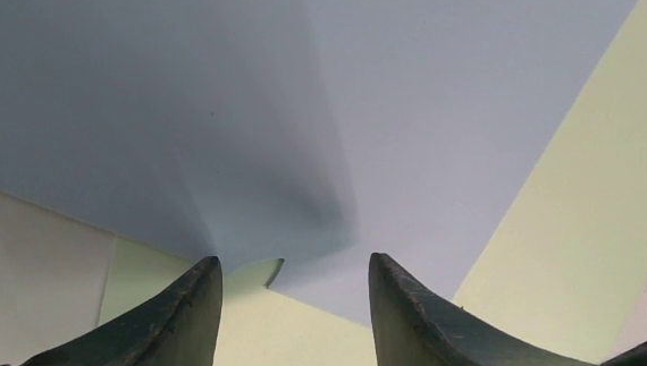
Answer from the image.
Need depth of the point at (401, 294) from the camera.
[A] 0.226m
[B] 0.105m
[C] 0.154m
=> [B]
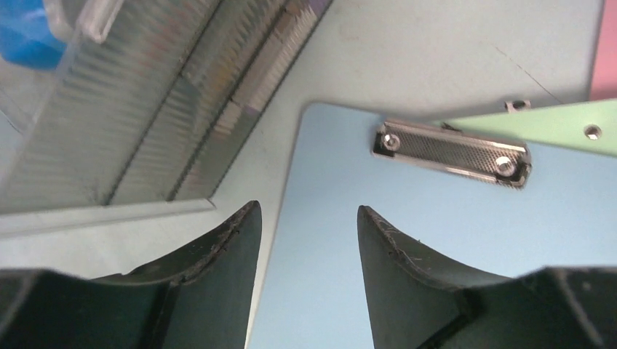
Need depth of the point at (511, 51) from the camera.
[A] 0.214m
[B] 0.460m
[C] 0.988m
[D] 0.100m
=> [A]
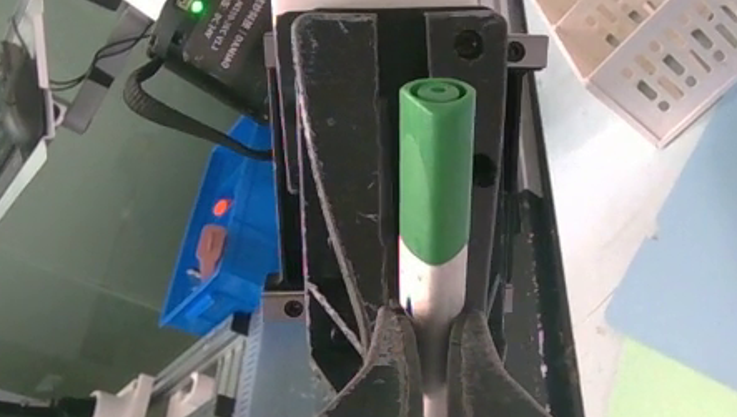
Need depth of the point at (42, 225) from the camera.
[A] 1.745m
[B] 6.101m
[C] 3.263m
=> [A]
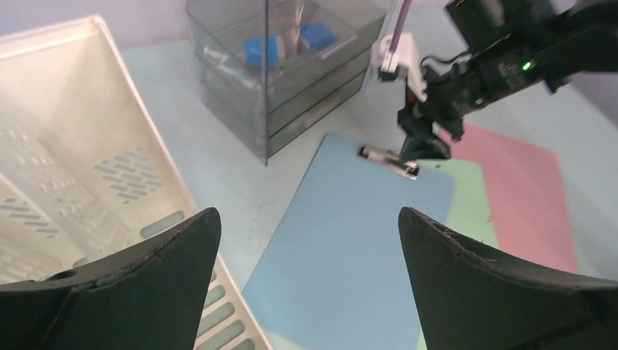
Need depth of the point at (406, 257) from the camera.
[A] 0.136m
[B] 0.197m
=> [A]
